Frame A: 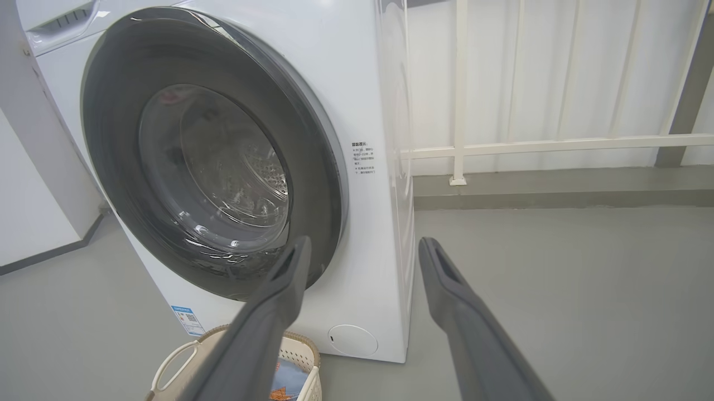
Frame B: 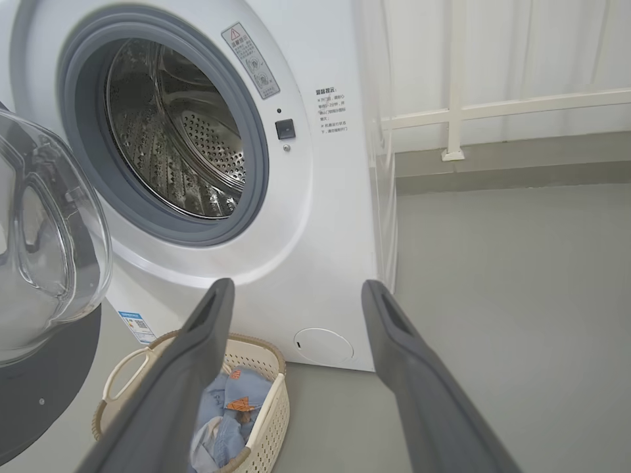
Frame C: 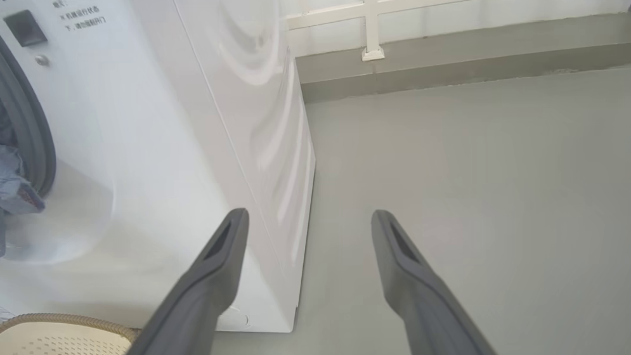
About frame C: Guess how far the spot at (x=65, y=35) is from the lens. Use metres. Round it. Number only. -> 0.17
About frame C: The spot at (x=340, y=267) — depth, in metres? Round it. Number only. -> 0.53
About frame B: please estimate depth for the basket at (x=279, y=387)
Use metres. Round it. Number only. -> 0.43
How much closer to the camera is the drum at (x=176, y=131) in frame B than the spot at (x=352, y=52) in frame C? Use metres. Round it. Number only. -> 0.30
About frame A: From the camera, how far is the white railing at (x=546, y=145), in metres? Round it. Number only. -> 1.03
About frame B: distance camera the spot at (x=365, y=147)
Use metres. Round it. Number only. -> 0.35
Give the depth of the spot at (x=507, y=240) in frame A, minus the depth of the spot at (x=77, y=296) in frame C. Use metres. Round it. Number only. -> 0.49
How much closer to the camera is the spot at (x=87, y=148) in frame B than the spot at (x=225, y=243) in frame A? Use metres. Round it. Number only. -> 0.07
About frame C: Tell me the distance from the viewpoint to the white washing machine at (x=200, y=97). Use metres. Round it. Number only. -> 0.22
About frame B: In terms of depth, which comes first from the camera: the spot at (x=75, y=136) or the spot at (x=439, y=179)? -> spot at (x=75, y=136)
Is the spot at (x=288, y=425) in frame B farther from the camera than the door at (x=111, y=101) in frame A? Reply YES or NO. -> YES
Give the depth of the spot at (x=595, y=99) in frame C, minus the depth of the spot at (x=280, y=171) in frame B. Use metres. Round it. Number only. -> 0.34
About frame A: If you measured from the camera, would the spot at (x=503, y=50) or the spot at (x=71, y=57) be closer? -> spot at (x=71, y=57)
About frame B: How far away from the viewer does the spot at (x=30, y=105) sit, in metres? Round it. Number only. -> 0.42
